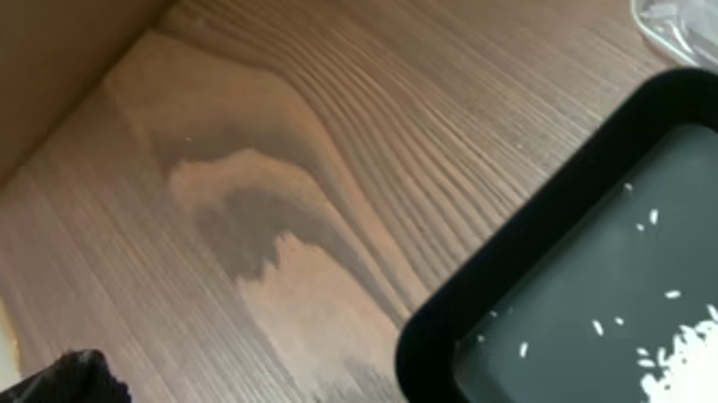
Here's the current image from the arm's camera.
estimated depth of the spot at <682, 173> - 30.1 centimetres.
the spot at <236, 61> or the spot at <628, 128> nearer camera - The spot at <628, 128>.
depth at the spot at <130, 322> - 44.4 centimetres.
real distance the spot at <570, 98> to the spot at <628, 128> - 5.4 centimetres.
